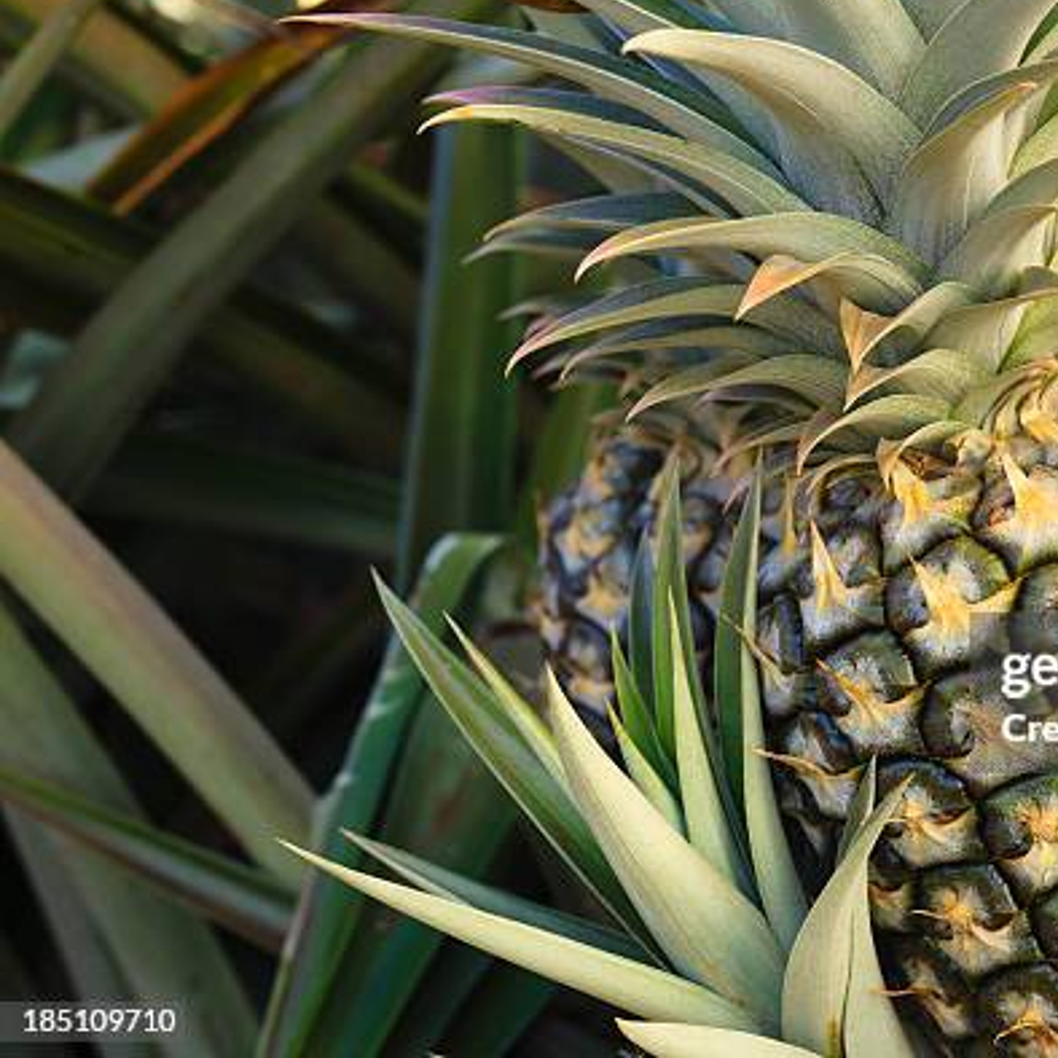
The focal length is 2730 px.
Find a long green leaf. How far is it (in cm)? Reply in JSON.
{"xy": [551, 954], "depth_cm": 42.2}
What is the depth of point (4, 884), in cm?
65.0
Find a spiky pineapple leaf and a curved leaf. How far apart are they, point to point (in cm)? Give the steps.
Spiky pineapple leaf: pixel (753, 726), depth ≈ 44.8 cm
Curved leaf: pixel (573, 68), depth ≈ 43.4 cm
Offset in the image plane ≈ 10.9 cm
Depth offset = 44.8 − 43.4 = 1.4 cm
Distance = √(offset in the image plane² + depth offset²) = √(10.9² + 1.4²) = 11.0 cm
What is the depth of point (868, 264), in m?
0.434
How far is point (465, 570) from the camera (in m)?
0.570
